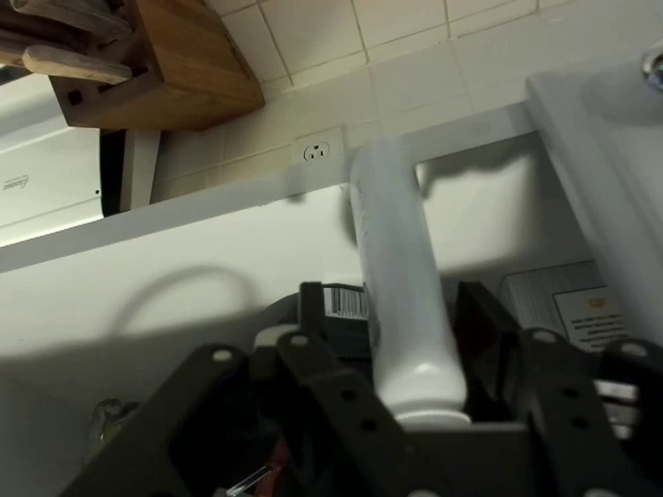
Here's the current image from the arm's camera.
Measured from the camera, the farther of the surface at (240,59) and the glue at pixel (405,268) is the surface at (240,59).
The z-distance from the camera to the grey box at pixel (590,317) is twenty-six centimetres.
Of the surface at (233,154) and the surface at (253,431), the camera is closer to the surface at (253,431).
The actual distance between the glue at pixel (405,268) and the grey box at pixel (590,317) is close to fifteen centimetres.
Depth-wise, of the surface at (349,36) and the surface at (438,444), the nearer is the surface at (438,444).
Seen from the camera, the surface at (206,172) lies at a depth of seventy centimetres.
